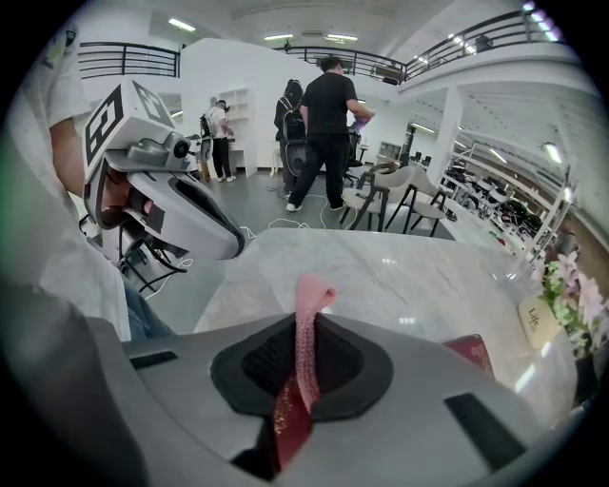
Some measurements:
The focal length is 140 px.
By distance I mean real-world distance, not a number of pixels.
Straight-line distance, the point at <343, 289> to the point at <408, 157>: 5.65m.
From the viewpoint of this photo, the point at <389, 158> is 3.95m away.
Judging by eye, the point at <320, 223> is 1.66m from the camera.
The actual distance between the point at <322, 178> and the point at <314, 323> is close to 3.23m.
